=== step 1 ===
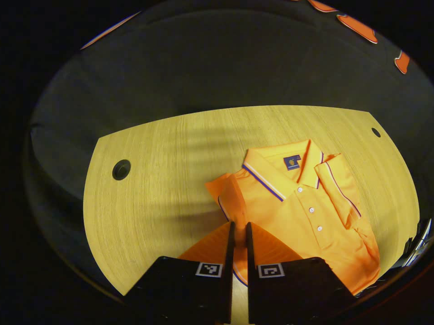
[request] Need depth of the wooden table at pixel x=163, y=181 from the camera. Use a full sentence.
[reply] Relative to the camera, the wooden table at pixel x=163, y=181 sits at a depth of 272 mm.
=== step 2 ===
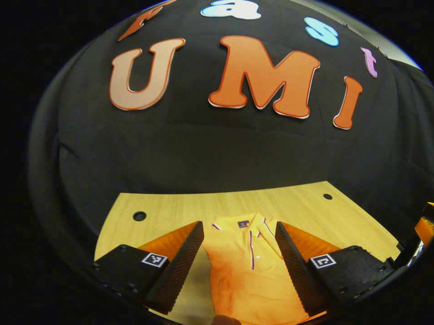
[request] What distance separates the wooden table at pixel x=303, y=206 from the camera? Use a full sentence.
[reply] The camera sees the wooden table at pixel x=303, y=206 at a depth of 511 mm.
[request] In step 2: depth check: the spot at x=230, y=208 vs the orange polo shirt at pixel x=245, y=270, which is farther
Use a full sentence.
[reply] Between the orange polo shirt at pixel x=245, y=270 and the spot at x=230, y=208, the one that lies farther from the camera is the spot at x=230, y=208.
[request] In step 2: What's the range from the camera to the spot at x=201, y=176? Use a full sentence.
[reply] The estimated depth of the spot at x=201, y=176 from the camera is 585 mm.
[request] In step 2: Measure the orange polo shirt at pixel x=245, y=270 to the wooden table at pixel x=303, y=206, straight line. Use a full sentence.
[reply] The distance of the orange polo shirt at pixel x=245, y=270 from the wooden table at pixel x=303, y=206 is about 406 mm.
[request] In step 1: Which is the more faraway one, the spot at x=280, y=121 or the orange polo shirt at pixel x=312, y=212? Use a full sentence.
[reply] Between the spot at x=280, y=121 and the orange polo shirt at pixel x=312, y=212, the one lying at greater depth is the spot at x=280, y=121.
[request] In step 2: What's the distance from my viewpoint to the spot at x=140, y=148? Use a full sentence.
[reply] The z-distance from the camera to the spot at x=140, y=148 is 501 mm.
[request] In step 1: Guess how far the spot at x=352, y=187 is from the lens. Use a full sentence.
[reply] Looking through the camera, the spot at x=352, y=187 is about 205 mm away.
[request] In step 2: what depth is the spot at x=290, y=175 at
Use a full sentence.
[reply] The distance between the lens and the spot at x=290, y=175 is 624 mm.
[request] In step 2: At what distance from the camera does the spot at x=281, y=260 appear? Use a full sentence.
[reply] Along the camera's viewing axis, the spot at x=281, y=260 is 284 mm out.
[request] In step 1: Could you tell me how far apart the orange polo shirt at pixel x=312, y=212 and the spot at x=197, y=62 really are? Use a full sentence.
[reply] The real-world distance between the orange polo shirt at pixel x=312, y=212 and the spot at x=197, y=62 is approximately 399 mm.
